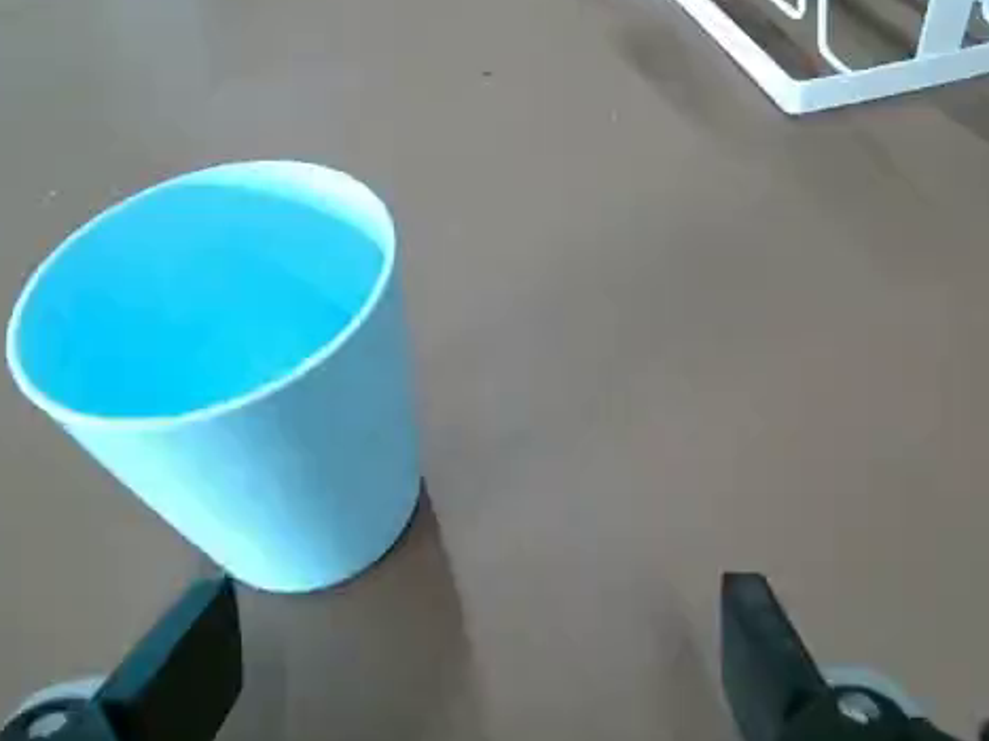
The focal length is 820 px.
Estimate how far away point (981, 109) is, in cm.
32.1
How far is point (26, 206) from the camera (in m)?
0.33
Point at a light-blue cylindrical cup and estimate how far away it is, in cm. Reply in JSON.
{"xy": [212, 333], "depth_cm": 20.5}
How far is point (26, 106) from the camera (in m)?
0.40
